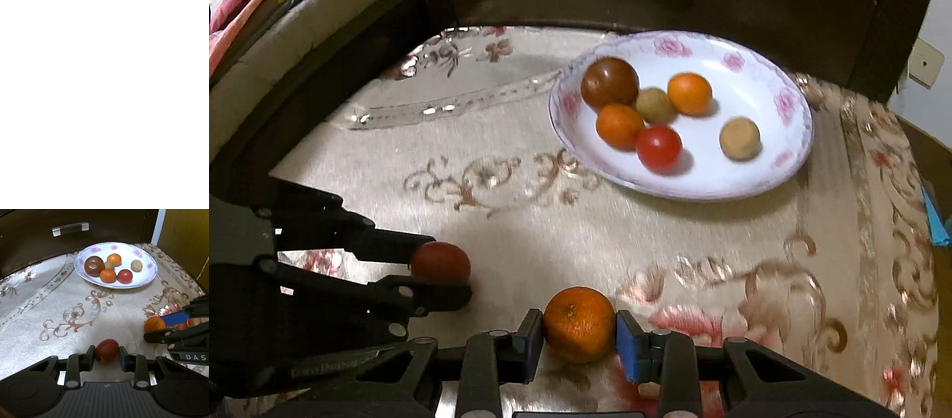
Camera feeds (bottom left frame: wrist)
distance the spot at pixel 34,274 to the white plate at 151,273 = 10.9 in
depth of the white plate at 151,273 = 9.1 in
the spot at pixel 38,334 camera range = 6.9 in
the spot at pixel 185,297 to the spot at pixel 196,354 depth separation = 6.1 in
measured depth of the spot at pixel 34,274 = 10.0 in
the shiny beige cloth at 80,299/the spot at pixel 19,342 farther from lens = the shiny beige cloth at 80,299
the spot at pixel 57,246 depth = 10.5 in
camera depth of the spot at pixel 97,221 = 9.8 in
